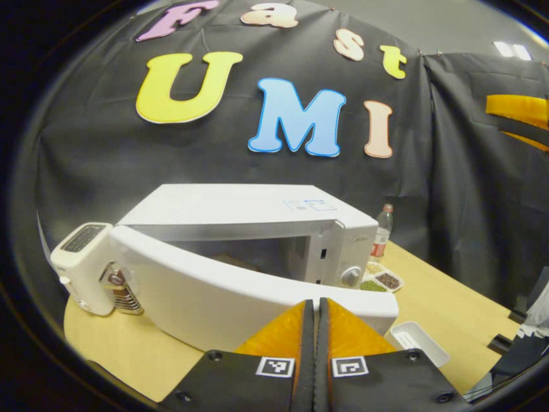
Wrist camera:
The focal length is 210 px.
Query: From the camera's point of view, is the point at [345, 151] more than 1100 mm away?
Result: No.
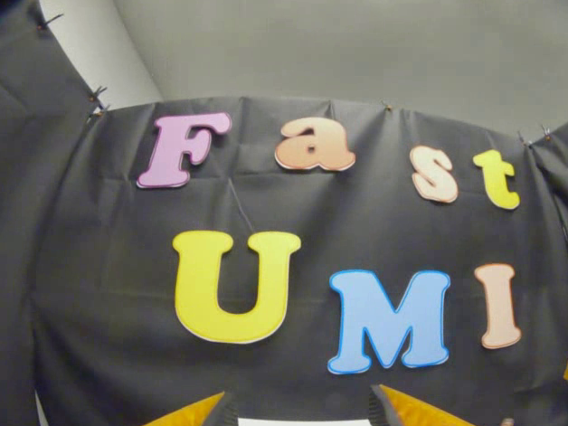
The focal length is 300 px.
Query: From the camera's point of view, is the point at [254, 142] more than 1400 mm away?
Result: No.
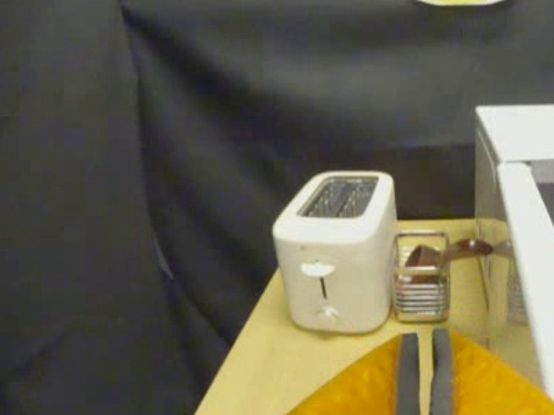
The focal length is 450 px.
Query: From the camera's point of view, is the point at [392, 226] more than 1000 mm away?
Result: No.
